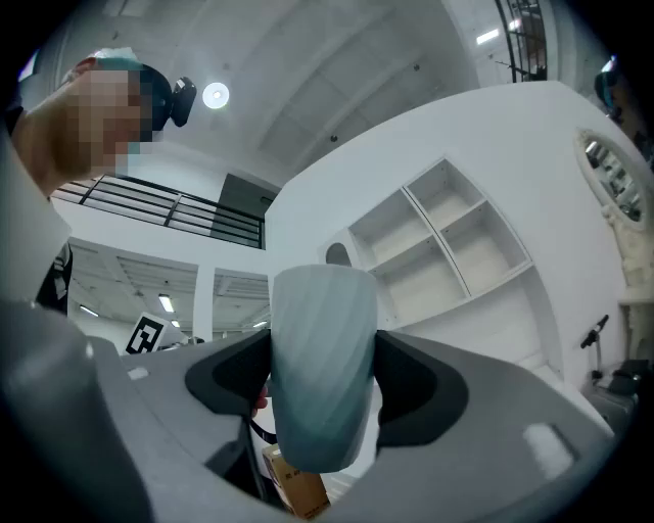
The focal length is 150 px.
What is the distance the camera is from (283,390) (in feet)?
0.22

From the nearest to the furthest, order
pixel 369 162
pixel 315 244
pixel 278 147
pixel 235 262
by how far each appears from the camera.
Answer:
pixel 369 162 → pixel 315 244 → pixel 235 262 → pixel 278 147

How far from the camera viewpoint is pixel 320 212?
160.7cm

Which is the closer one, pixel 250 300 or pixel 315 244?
pixel 315 244

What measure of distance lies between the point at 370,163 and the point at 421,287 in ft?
3.67

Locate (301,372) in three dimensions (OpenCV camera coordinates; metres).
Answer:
(-0.012, 0.057, 0.066)

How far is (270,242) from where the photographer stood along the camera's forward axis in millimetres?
2436

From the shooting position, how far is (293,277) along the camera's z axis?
80 mm

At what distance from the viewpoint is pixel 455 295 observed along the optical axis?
0.66m

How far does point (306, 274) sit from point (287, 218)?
2220 millimetres

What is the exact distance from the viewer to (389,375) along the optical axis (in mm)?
67

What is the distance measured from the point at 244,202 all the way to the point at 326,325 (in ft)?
16.24

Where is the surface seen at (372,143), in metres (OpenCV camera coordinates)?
(0.441, -1.111, 1.251)

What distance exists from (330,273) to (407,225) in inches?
39.26

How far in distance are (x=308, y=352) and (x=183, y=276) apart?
2.58 meters

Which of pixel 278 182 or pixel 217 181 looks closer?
pixel 217 181

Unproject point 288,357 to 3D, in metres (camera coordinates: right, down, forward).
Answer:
(-0.020, 0.051, 0.071)

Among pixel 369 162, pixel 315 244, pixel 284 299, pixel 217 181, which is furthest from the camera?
pixel 217 181

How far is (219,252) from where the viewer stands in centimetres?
188.6

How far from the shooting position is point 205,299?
1.51 meters

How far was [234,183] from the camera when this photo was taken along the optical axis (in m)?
3.73

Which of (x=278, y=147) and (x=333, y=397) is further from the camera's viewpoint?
(x=278, y=147)

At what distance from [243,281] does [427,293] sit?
261.8 centimetres
